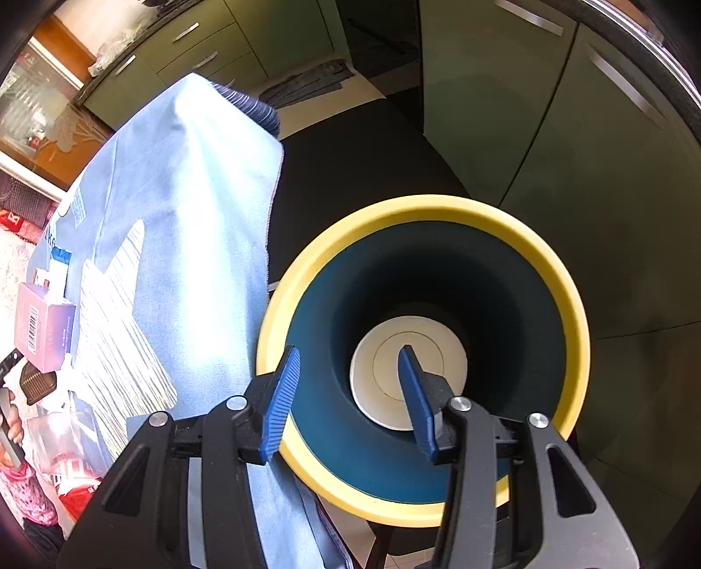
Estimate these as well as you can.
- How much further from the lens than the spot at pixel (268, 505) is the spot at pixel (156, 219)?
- Approximately 3.5 cm.
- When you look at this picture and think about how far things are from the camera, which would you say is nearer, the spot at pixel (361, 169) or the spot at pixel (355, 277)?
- It's the spot at pixel (355, 277).
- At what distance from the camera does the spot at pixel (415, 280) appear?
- About 24.4 cm from the camera.
